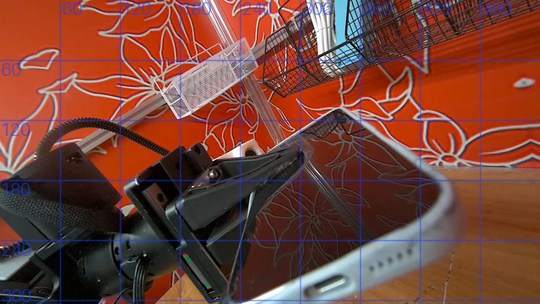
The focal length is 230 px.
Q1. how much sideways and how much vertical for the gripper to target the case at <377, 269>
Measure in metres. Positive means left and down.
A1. (-0.031, -0.040)

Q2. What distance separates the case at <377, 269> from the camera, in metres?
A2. 0.057

